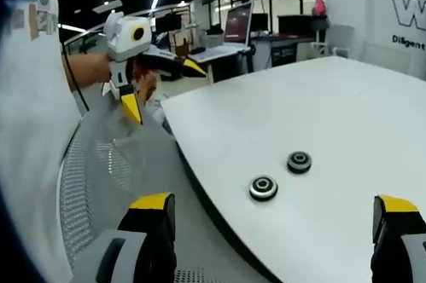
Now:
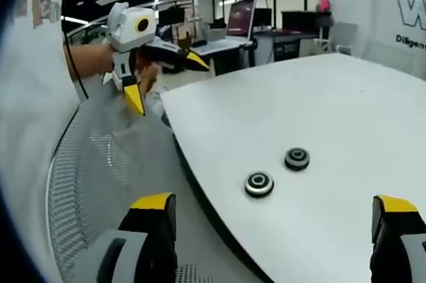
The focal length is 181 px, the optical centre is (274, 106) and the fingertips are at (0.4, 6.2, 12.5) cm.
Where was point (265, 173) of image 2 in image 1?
[269, 177]
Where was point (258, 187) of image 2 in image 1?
[262, 191]
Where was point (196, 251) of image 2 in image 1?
[202, 253]
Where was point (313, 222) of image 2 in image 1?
[317, 223]
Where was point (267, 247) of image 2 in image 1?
[273, 248]
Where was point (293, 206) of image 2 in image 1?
[295, 210]
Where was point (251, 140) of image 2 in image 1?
[253, 145]
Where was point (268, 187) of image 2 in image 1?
[272, 191]
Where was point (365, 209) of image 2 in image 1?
[367, 211]
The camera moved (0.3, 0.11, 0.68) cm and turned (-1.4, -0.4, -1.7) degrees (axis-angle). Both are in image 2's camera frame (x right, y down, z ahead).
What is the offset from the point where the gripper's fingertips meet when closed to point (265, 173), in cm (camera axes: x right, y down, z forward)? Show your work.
Match in image 1: (269, 177)
Lens distortion: small
Corrected for the turn = (269, 177) rotated by (1.4, 0.4, 1.7) degrees = (268, 172)
Shift in x = 268 - 265 = 3 px, too small to triangulate
Estimated depth ~ 26.1 cm
Right of the camera ~ -1.3 cm
Down from the camera ~ 10.1 cm
Offset = (right, down, depth) - fingertips = (-1.3, 10.1, 26.1) - (0.4, 6.2, 12.5) = (-1.7, 3.9, 13.6) cm
Would closing now pinch that exact spot? no
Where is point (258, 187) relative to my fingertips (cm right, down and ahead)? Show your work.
Match in image 1: (262, 191)
Lens distortion: small
Corrected for the turn = (262, 191) rotated by (1.4, 0.4, 1.7) degrees = (261, 185)
Shift in x = 261 - 258 = 3 px, too small to triangulate
Estimated depth ~ 23.6 cm
Right of the camera ~ -2.3 cm
Down from the camera ~ 11.4 cm
Offset = (right, down, depth) - fingertips = (-2.3, 11.4, 23.6) - (0.4, 6.2, 12.5) = (-2.7, 5.2, 11.1) cm
Would closing now pinch that exact spot? no
